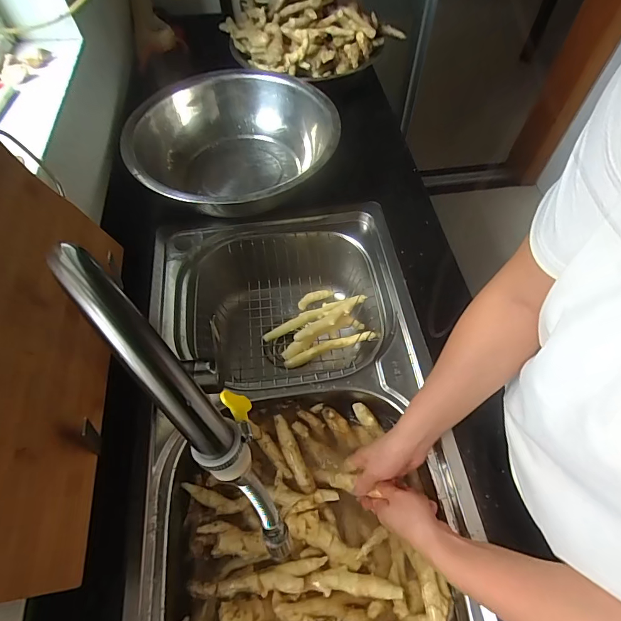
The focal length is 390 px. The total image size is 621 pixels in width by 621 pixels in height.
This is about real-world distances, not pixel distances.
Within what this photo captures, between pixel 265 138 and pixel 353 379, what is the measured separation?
0.563 m

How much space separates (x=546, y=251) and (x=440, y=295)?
0.940 feet

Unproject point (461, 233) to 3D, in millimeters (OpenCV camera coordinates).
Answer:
(762, -388, 1987)

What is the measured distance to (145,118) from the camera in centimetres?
72.6

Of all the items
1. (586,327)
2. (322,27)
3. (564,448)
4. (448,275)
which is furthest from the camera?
(322,27)

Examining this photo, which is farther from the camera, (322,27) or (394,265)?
(322,27)

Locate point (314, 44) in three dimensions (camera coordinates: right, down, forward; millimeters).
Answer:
(8, -527, 778)

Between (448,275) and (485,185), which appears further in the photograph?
(485,185)

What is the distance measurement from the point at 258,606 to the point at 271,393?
249 mm

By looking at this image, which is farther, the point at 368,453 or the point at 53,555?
the point at 368,453

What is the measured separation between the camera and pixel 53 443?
0.372 m

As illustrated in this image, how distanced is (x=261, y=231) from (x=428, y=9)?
3.793 ft

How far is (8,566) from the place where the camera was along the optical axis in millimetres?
307

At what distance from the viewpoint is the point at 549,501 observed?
358 millimetres

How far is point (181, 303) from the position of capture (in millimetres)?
653

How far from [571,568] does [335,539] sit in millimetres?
259

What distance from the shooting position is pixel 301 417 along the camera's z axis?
581 millimetres

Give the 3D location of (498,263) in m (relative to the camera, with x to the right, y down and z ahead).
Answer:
(1.003, -0.249, 2.099)

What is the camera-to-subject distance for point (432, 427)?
1.492ft

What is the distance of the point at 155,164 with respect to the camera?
0.734 metres

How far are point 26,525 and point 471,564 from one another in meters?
0.397

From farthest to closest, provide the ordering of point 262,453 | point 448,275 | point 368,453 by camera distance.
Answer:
point 448,275 > point 262,453 > point 368,453

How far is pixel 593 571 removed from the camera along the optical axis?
307 mm
